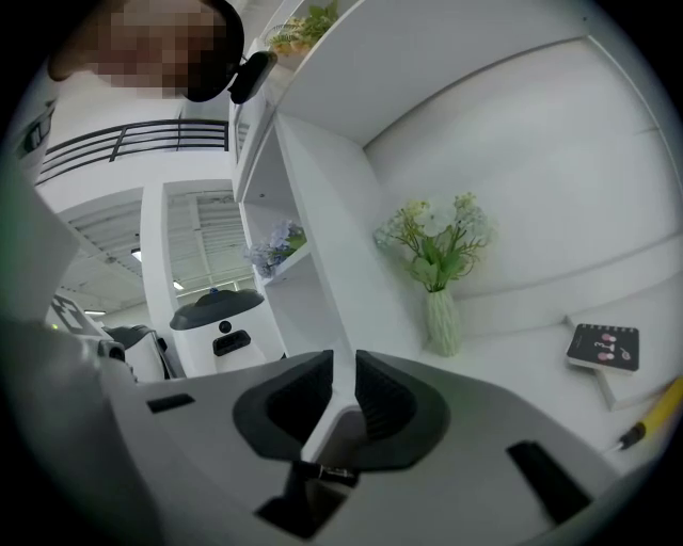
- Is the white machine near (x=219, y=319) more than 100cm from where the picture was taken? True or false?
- False
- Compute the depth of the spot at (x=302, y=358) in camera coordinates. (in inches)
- ~3.8in
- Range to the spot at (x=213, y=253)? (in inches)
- ~125.7in
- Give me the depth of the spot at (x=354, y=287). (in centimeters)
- ~21.5cm
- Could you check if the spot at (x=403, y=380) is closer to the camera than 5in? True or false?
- True
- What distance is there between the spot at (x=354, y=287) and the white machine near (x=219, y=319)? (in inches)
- ~27.4in
